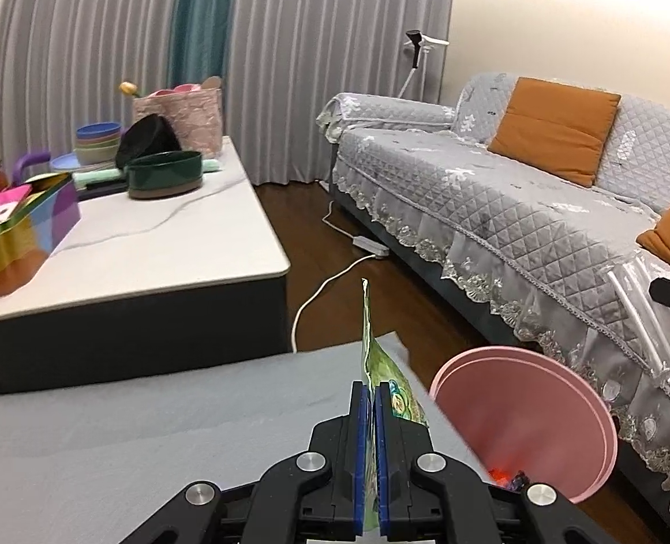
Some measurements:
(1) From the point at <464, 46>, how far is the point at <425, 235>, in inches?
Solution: 65.0
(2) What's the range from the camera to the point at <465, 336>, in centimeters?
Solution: 91.8
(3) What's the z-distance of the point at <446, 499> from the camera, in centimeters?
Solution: 5.7
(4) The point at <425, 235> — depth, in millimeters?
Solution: 1004
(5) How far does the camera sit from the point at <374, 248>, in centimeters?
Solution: 130.2
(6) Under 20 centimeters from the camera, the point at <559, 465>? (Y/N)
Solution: N.
